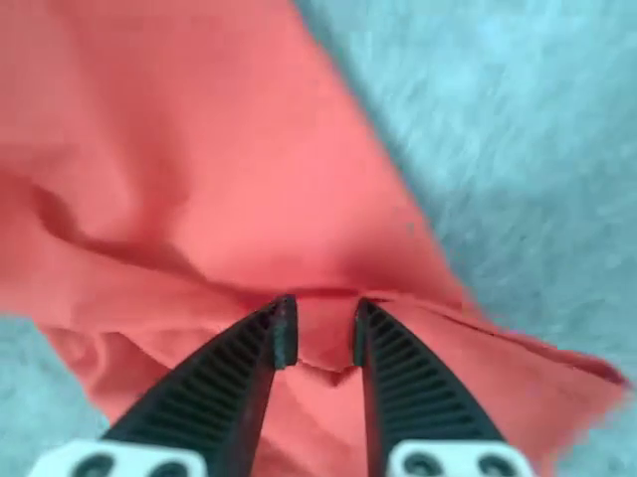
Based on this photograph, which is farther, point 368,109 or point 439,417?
point 368,109

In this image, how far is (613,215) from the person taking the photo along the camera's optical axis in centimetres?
15.2

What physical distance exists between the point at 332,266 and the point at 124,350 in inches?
3.26

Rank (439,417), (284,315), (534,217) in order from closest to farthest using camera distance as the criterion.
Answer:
(439,417)
(284,315)
(534,217)

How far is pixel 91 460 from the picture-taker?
0.070 meters

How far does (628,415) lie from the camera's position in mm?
195

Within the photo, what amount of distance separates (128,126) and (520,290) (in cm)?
14.5

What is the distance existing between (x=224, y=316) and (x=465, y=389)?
8.9 centimetres

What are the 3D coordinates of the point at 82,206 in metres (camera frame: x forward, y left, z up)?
(0.149, 0.077, 0.010)

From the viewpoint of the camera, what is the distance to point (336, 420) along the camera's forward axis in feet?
0.567

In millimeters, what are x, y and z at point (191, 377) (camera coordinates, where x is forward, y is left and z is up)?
(95, 26, -30)

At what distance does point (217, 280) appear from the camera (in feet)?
0.512

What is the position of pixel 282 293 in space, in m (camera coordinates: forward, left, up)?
(0.155, 0.011, -0.020)

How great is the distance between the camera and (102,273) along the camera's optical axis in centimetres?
15.5

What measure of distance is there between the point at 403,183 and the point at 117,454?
0.108 metres

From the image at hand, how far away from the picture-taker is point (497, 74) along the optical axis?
13.3 centimetres

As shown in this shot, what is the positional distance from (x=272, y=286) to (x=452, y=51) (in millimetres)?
92

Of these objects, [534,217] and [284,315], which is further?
[534,217]

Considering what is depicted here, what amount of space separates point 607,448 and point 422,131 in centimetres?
17.6

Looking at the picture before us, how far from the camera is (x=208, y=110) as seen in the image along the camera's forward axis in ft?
0.443

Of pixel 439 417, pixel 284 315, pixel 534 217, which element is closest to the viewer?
pixel 439 417

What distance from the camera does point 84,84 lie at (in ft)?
0.438
